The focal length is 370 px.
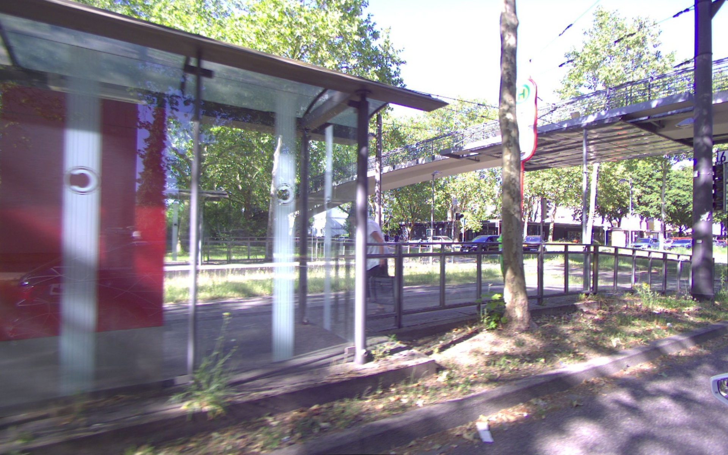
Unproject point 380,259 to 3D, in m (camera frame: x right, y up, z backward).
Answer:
(0.19, -0.38, -5.10)

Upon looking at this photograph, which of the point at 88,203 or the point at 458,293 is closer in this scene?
the point at 88,203

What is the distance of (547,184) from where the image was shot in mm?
46688

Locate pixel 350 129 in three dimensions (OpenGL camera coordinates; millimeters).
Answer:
(-146, 874, -3351)

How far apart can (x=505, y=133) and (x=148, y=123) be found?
13.8 feet

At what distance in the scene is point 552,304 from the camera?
5980 mm

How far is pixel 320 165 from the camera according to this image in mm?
3834

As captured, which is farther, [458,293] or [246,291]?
[246,291]

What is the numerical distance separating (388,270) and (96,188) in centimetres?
340

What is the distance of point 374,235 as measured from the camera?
5.12 metres

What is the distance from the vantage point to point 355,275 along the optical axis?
10.7 feet

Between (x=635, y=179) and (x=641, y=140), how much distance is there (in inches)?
2247

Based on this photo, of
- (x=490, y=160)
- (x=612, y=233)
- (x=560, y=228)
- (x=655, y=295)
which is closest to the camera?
(x=655, y=295)

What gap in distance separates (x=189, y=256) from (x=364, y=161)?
156 centimetres

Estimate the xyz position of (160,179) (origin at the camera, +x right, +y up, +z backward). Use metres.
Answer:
(-1.48, 0.35, -2.68)

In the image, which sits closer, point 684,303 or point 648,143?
point 684,303

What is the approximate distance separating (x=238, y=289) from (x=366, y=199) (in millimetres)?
6077

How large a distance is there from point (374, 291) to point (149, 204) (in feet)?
9.76

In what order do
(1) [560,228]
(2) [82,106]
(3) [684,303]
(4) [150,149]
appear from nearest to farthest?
1. (2) [82,106]
2. (4) [150,149]
3. (3) [684,303]
4. (1) [560,228]

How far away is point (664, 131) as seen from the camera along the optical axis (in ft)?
44.9

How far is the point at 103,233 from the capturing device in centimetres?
250

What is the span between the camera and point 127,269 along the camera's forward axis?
2554mm

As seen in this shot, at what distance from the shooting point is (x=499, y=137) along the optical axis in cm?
507
